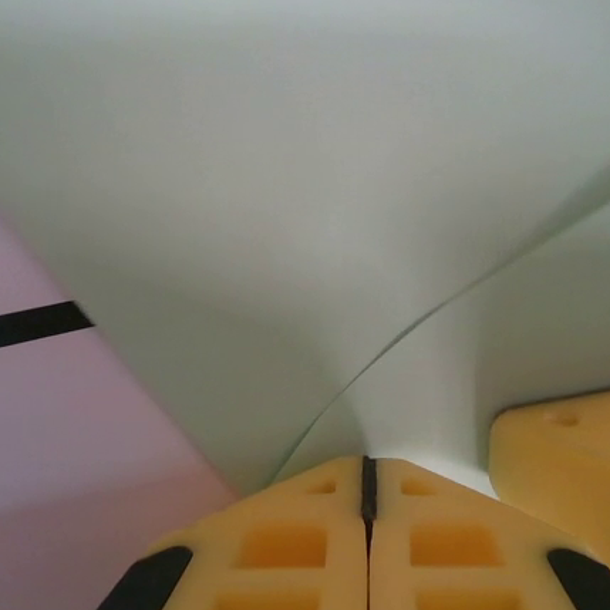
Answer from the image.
1. What distance separates the paper at pixel (276,151) from the camera (centimetres)? Digits only.
8.4
2. How much do the fingers need to go left or right to get in line with the paper at pixel (276,151) (centimetres)? Digits only. Use signs: + is right.
-1.4
3. What vertical jog, in the gripper frame, puts the fingertips in line with the paper at pixel (276,151) (centimetres)? Digits only. Use signs: + is up.
5.2
